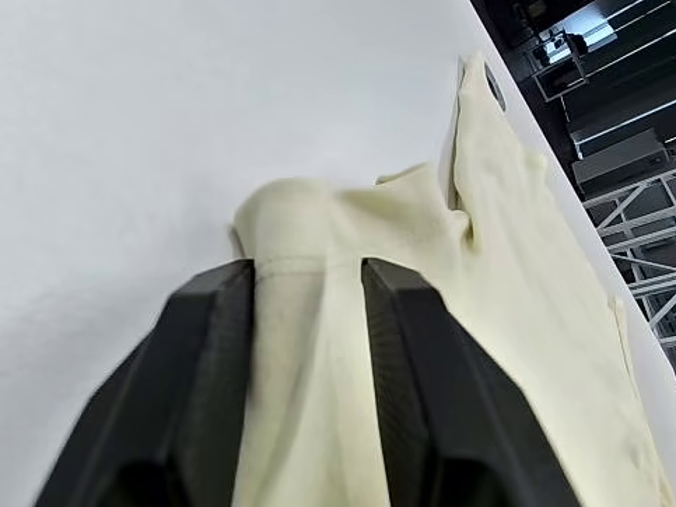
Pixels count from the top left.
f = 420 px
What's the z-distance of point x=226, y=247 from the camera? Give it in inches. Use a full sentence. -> Relative to the camera, point x=226, y=247 sits at a depth of 4.0 inches.
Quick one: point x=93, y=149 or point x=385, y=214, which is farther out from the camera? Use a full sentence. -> In terms of distance to the camera, between point x=385, y=214 and point x=93, y=149 the larger belongs to point x=385, y=214.
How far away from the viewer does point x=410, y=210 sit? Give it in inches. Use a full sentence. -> The distance between the lens and point x=410, y=210 is 6.5 inches.
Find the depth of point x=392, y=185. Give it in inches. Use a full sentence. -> Point x=392, y=185 appears at a camera distance of 6.6 inches.
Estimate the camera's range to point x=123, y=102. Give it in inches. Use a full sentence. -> The camera's distance to point x=123, y=102 comes out to 4.0 inches.
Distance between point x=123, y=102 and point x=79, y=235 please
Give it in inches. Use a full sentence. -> The vector from point x=123, y=102 to point x=79, y=235 has a length of 1.4 inches.
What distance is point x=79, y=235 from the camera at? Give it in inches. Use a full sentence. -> The distance between the lens and point x=79, y=235 is 3.3 inches.
